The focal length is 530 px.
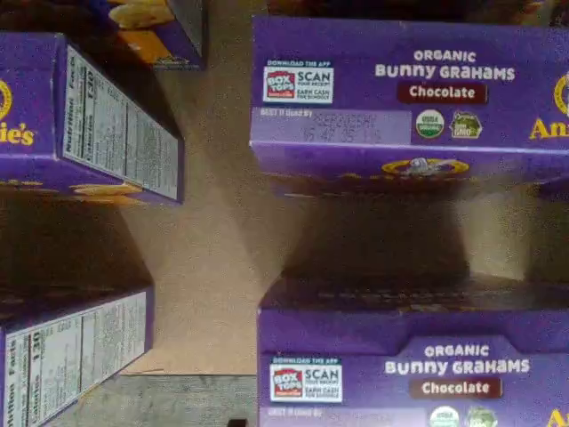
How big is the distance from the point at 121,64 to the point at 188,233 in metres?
0.127

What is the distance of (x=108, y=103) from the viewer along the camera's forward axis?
0.240m

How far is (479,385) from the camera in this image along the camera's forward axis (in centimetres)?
18.0

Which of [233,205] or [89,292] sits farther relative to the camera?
[233,205]

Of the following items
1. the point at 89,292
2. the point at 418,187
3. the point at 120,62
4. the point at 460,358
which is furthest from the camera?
the point at 120,62

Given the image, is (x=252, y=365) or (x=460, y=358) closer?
(x=460, y=358)

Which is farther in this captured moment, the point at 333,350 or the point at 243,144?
the point at 243,144

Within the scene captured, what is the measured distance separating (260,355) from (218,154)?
0.757 feet

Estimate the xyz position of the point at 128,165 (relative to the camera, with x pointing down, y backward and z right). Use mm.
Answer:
(-28, -267, -81)

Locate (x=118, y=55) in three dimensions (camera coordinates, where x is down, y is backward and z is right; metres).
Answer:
(-0.112, -0.361, -0.116)

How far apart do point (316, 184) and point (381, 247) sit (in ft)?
0.403

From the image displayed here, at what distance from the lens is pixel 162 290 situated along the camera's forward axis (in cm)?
38.8

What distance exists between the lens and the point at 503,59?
7.44 inches

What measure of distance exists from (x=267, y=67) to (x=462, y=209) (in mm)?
242

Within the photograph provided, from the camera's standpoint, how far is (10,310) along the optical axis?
0.229 metres

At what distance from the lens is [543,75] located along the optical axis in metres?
0.188

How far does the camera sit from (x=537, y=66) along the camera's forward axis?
0.189m

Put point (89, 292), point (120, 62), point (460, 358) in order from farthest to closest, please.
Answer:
1. point (120, 62)
2. point (89, 292)
3. point (460, 358)

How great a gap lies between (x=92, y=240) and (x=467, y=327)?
29.1 centimetres

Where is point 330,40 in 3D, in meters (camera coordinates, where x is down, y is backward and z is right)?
(-0.065, -0.190, 0.013)

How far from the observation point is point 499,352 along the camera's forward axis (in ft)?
0.593

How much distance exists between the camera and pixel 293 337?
185 mm

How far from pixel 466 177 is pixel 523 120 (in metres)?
0.054
